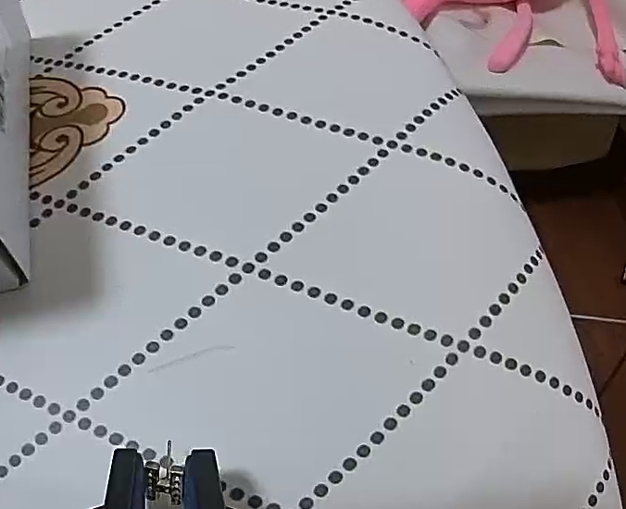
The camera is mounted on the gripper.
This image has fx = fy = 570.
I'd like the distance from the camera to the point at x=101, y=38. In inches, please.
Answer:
Depth: 8in.
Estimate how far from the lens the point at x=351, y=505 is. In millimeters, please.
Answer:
127mm or so.
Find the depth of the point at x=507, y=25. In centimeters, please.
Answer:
Looks like 61cm.
